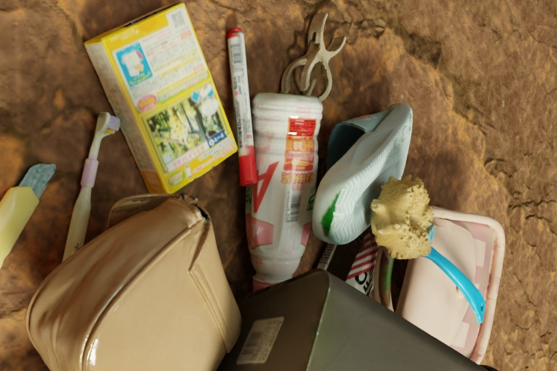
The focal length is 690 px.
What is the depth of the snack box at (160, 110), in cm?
57.6
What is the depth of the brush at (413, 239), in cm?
71.9
